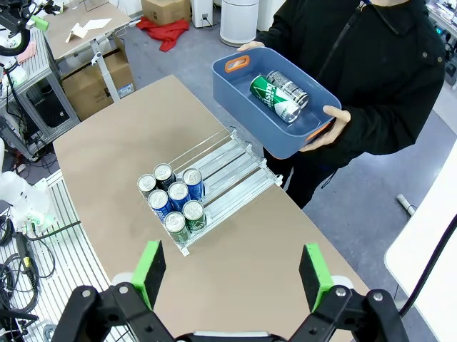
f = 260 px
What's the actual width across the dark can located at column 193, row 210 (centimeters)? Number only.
4.7
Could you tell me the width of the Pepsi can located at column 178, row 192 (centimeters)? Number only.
4.8
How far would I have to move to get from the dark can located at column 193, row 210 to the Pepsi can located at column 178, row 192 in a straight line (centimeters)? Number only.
6.2
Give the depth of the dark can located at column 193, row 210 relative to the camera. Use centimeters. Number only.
61.8
